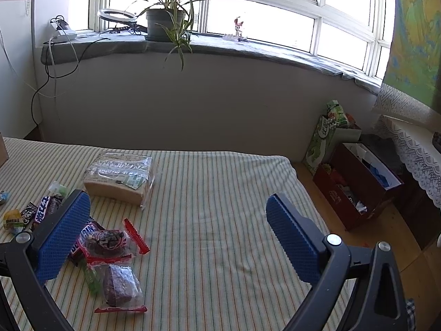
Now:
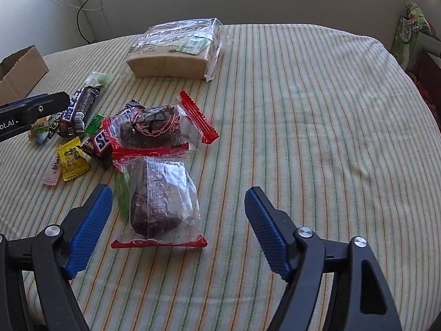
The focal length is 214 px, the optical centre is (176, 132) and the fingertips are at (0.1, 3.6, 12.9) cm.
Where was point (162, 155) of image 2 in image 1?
[116, 261]
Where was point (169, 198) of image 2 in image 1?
[125, 287]
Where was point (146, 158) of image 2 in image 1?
[109, 264]
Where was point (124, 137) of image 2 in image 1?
[90, 247]
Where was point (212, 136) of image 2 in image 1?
[145, 250]
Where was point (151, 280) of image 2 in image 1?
out of view
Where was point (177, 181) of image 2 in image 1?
[128, 277]
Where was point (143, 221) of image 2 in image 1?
[113, 298]
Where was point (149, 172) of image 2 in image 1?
[113, 273]
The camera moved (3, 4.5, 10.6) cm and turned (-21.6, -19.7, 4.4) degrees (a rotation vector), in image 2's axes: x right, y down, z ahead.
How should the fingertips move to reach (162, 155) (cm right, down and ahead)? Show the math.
Match in image 1: (116, 261)
Lens distortion: too large to triangulate
Depth by eye ≈ 14.8 cm
Right of the camera = (x - centre x) × depth / focal length = (162 - 176) × 14.8 / 214 = -1.0 cm
Down from the camera = (y - centre y) × depth / focal length = (155 - 132) × 14.8 / 214 = 1.6 cm
Offset = (right, down, depth) - fingertips = (-1.0, 1.6, 14.8) - (0.1, 3.6, 12.9) = (-1.1, -2.0, 1.9) cm
Between the fingers? no
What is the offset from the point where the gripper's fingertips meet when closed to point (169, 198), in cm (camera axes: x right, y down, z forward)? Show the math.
Match in image 1: (125, 287)
Lens distortion: too large to triangulate
Depth by eye ≈ 11.5 cm
Right of the camera ≈ -0.4 cm
Down from the camera ≈ 3.7 cm
Offset = (right, down, depth) - fingertips = (-0.4, 3.7, 11.5) - (0.1, 3.6, 12.9) = (-0.5, 0.1, -1.4) cm
Between the fingers? yes
